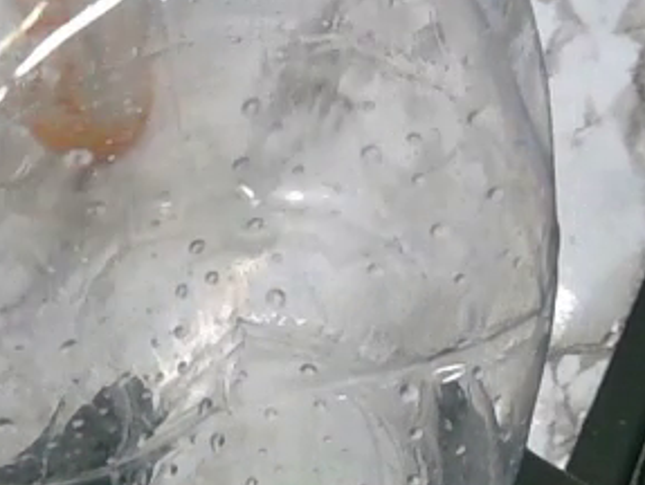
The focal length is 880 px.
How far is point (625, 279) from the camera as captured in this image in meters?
0.445

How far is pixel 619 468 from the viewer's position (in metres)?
0.406

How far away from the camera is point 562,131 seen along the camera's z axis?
0.477 m

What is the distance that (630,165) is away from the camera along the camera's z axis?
47.5 cm

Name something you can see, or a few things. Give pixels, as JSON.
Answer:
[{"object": "bottle", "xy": [210, 259]}]

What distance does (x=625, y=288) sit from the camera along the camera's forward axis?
44.3cm
